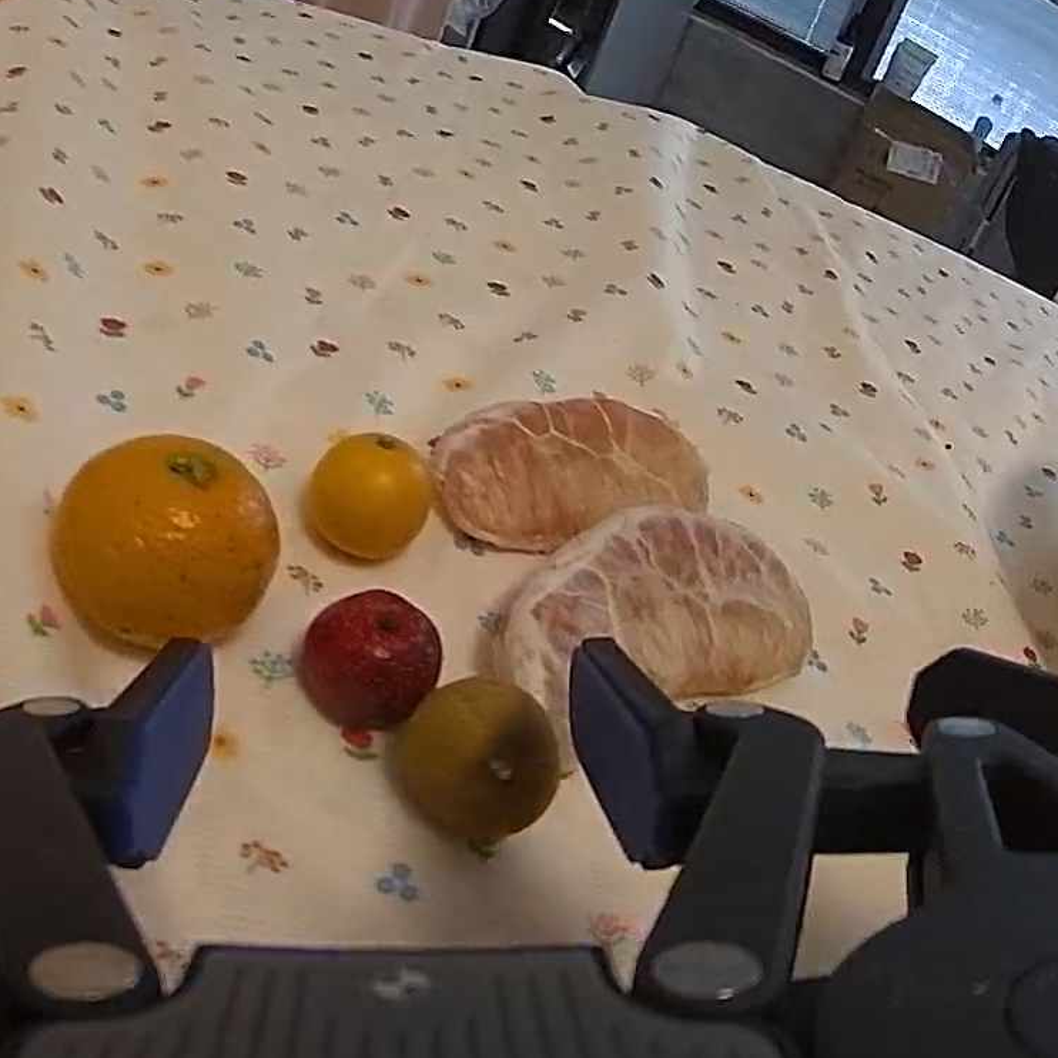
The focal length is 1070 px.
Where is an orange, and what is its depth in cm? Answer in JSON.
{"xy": [166, 535], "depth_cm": 17.1}
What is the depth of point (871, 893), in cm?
18.1
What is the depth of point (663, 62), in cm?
257.8
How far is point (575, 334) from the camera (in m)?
0.306
